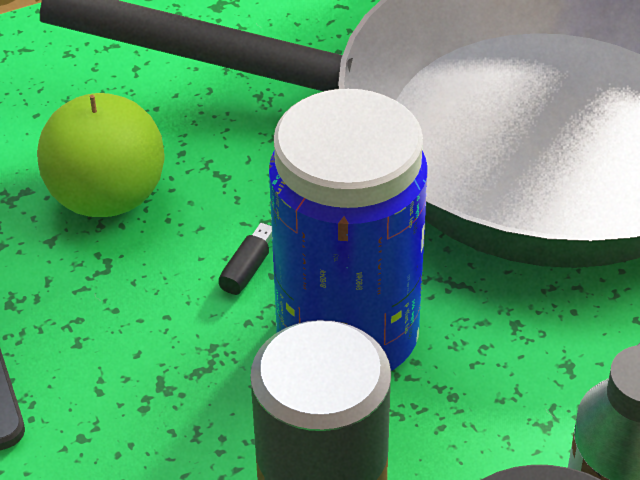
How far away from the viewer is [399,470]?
0.716 meters

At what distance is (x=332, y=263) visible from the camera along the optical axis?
0.687m

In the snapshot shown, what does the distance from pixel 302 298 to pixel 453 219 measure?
0.350 ft

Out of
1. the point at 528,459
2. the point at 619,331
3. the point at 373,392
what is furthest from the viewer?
the point at 619,331

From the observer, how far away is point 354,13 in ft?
3.133

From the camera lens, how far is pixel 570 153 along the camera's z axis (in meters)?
0.859

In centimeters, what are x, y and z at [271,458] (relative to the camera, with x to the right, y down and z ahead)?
(-1.9, 8.4, 59.7)

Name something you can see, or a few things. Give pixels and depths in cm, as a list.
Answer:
- plug [246,260]: 79.2 cm

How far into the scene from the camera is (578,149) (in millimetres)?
861

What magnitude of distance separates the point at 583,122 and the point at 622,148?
1.14 inches

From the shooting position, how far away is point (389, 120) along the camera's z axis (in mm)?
685

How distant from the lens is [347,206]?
66.5 cm

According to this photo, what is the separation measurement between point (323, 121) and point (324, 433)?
16.7 cm

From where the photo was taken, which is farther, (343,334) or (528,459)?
(528,459)

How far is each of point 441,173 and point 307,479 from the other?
0.293 m

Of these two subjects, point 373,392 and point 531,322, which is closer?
point 373,392

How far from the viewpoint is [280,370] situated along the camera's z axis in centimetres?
58.5

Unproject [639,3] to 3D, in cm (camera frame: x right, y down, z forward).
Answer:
(18.7, -13.9, 91.3)
